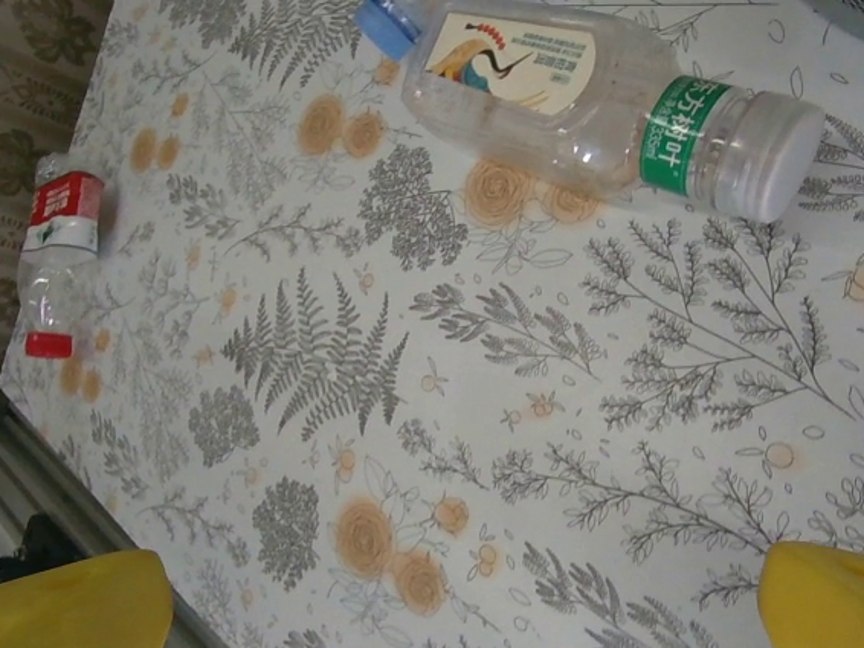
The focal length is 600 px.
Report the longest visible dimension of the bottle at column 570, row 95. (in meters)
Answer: 0.166 meters
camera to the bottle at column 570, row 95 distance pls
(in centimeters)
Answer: 21.3 centimeters
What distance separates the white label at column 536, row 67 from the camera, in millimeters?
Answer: 222 millimeters
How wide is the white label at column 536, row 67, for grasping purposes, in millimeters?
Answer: 32 millimeters
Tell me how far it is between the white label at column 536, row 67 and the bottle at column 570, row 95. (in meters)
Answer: 0.020 meters
